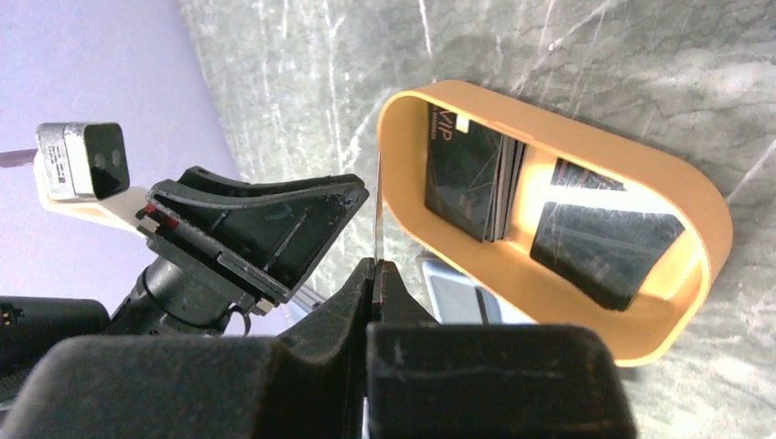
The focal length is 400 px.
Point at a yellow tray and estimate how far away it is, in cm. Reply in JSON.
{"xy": [640, 329], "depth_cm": 19.4}
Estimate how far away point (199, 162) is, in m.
0.665
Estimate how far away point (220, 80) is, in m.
0.573
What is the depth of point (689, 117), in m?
0.163
